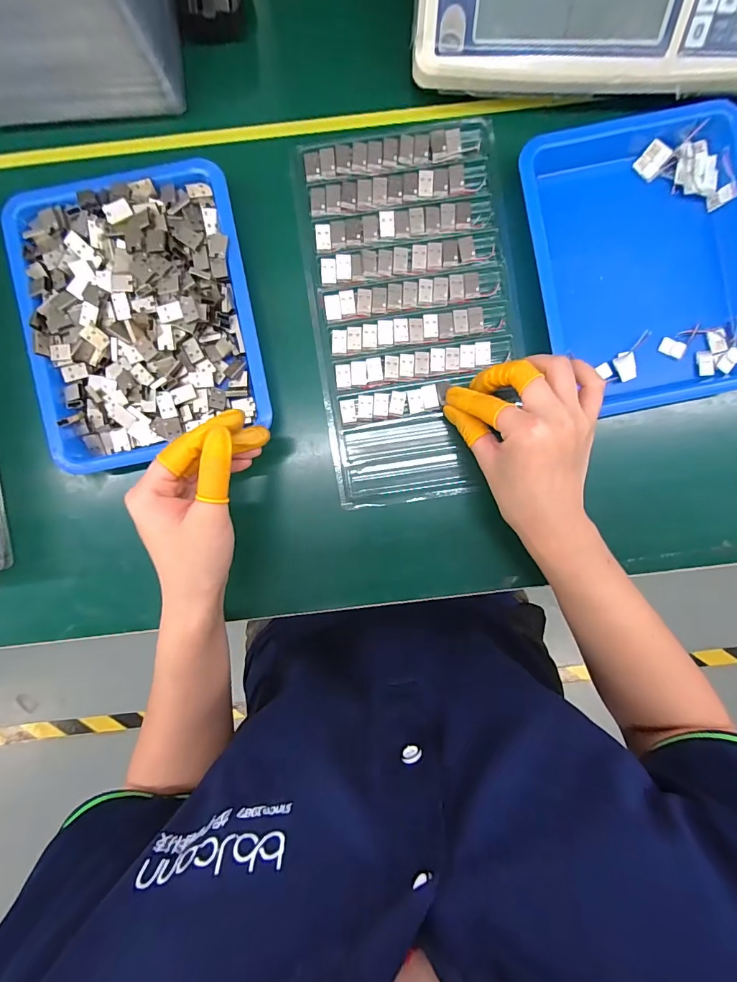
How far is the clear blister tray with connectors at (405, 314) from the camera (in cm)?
34.0
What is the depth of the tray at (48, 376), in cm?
32.7
